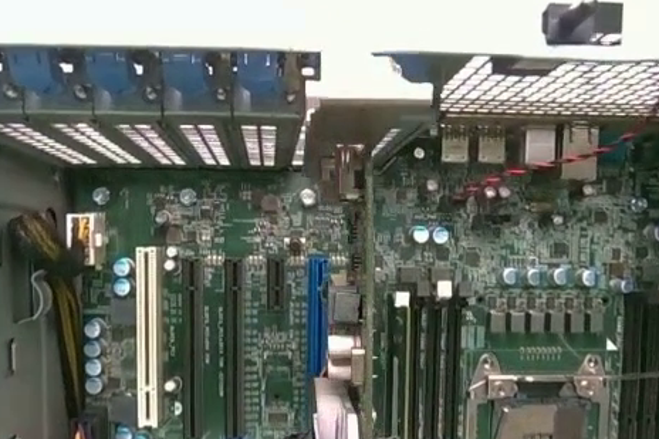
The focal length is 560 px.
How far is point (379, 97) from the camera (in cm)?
11.8
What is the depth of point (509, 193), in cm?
26.7
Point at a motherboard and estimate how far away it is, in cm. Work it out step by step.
Position in the image: (512, 280)
Edge pixels: (85, 320), (642, 329)
Size in pixels = sqrt((642 - 85)^2 + (329 - 320)^2) = 557 px
True size: about 28.1 cm
Depth = focal length * true size / size in pixels = 560 * 28.1 / 557 = 28.3 cm
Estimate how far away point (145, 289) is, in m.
0.261
